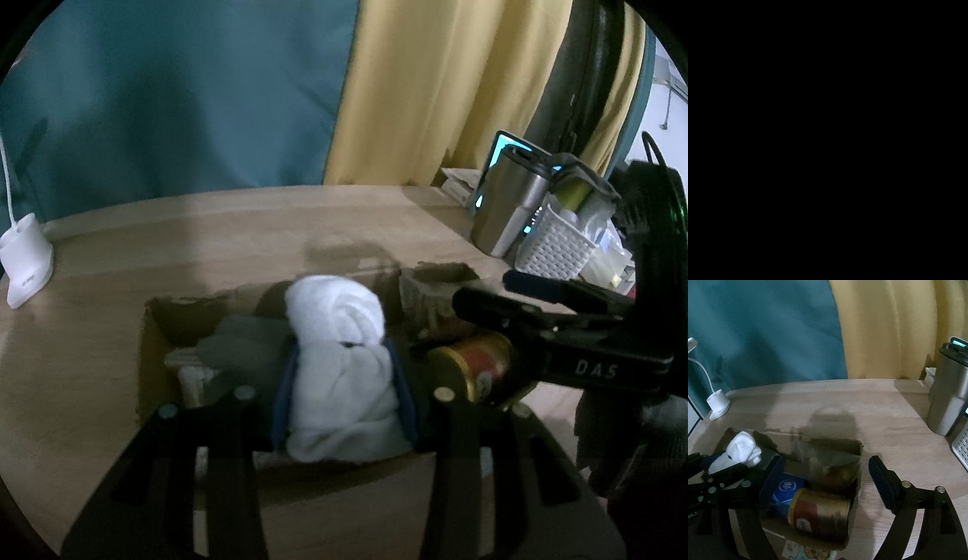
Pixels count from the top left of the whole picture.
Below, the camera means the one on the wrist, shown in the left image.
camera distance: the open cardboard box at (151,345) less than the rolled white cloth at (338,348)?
no
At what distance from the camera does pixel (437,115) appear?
The depth is 37.5 cm.
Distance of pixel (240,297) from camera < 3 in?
no
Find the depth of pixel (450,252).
I'd estimate 35.2 cm.
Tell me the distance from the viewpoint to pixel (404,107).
Close to 34.4 cm.
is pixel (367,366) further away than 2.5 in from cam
yes
